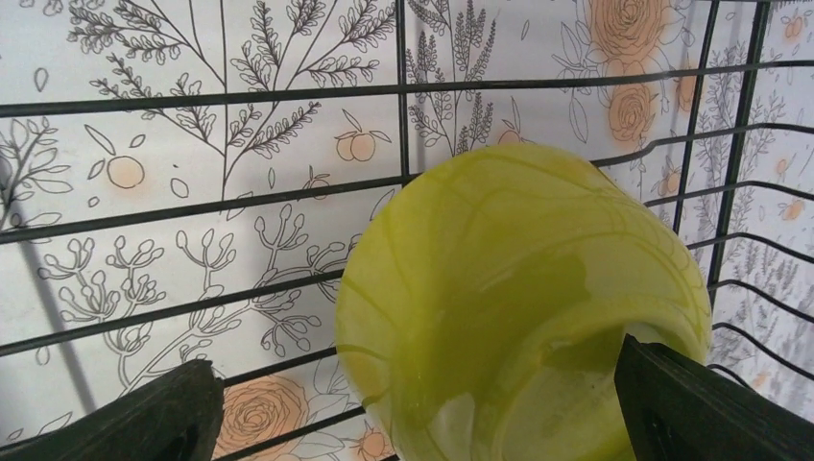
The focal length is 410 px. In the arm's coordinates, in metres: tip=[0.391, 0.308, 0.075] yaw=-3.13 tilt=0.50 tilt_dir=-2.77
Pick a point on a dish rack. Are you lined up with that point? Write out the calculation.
Dish rack: at (37, 109)
Going straight down, the gripper lands at: (417, 380)
Offset right in the picture ~ -0.074 m
Offset up in the picture ~ 0.063 m
Picture right, in the arm's axes = (cos(yaw), sin(yaw)) = (cos(-3.13), sin(-3.13)) = (-1.000, -0.012)
Picture up, in the arm's axes = (-sin(yaw), cos(yaw)) = (0.012, -1.000)
Move = offset right * picture right + offset up * picture up = -0.074 * (-1.000, -0.012) + 0.063 * (0.012, -1.000) = (0.075, -0.062) m
Target = tip + move = (0.391, 0.308) + (0.075, -0.062) = (0.466, 0.246) m
Length of the move = sqrt(0.075**2 + (-0.062)**2) = 0.097 m
Lined up (within 0.02 m)? 0.097 >= 0.02, so no
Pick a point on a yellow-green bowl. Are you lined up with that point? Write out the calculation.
Yellow-green bowl: at (513, 264)
Going straight down, the gripper lands at: (417, 380)
Offset right in the picture ~ 0.020 m
Offset up in the picture ~ 0.028 m
Picture right, in the arm's axes = (cos(yaw), sin(yaw)) = (cos(-3.13), sin(-3.13)) = (-1.000, -0.012)
Picture up, in the arm's axes = (-sin(yaw), cos(yaw)) = (0.012, -1.000)
Move = offset right * picture right + offset up * picture up = 0.020 * (-1.000, -0.012) + 0.028 * (0.012, -1.000) = (-0.020, -0.028) m
Target = tip + move = (0.391, 0.308) + (-0.020, -0.028) = (0.371, 0.280) m
Length of the move = sqrt((-0.020)**2 + (-0.028)**2) = 0.034 m
Lined up (within 0.02 m)? 0.034 >= 0.02, so no
